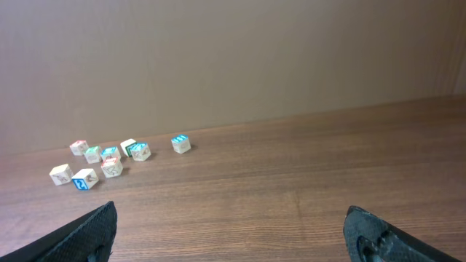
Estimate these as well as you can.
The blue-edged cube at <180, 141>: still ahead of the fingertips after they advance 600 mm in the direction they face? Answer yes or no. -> No.
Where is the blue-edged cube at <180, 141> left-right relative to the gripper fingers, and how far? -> 116 mm left.
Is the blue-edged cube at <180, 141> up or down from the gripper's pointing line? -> Down.
